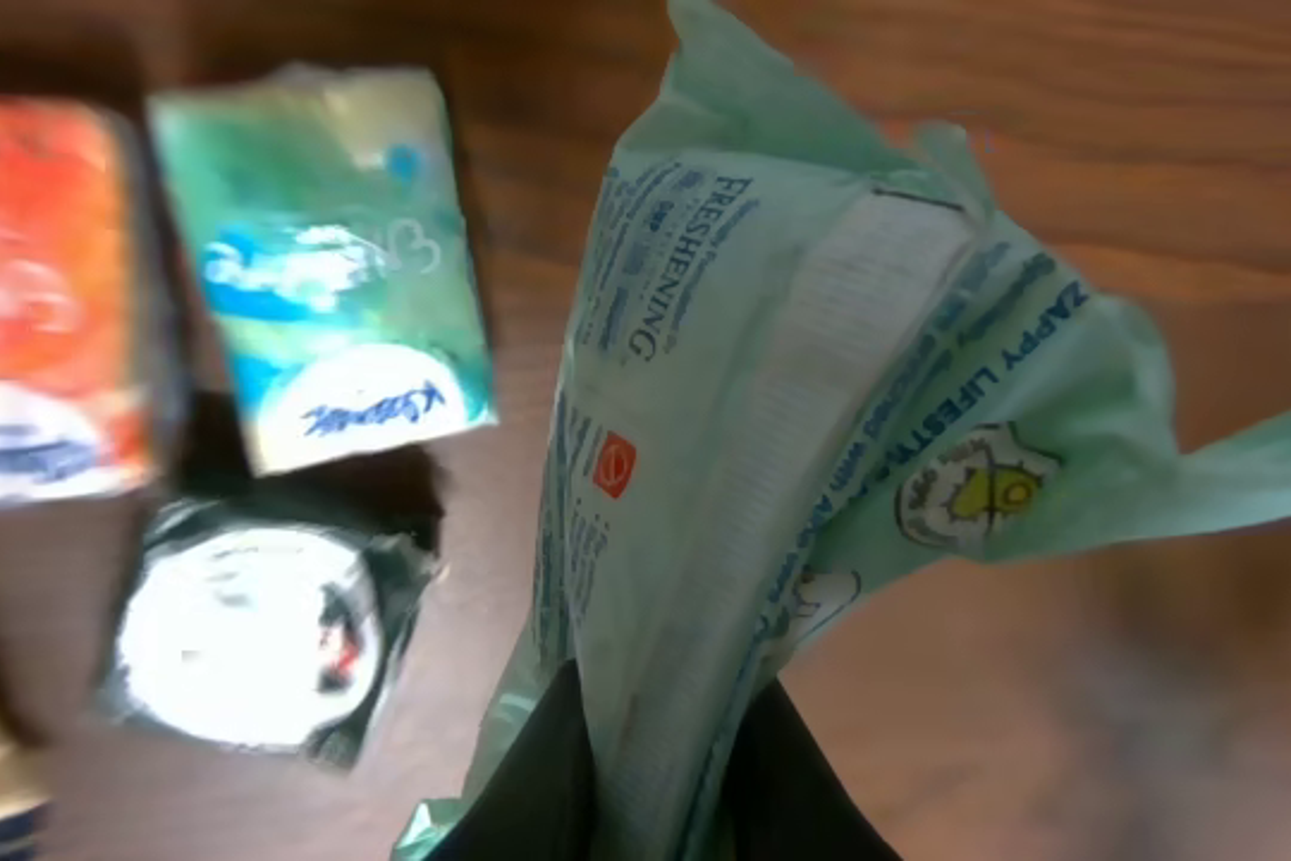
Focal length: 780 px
### Relative to the camera, what is the 3D location of the green packet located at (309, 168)? Give three values in m along the axes x right, y down, z forward.
-0.061, -0.048, 0.139

### Assuming the axes x right, y down, z forward, what is the location of the round logo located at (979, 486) in m relative to the camera?
0.034, 0.006, 0.080

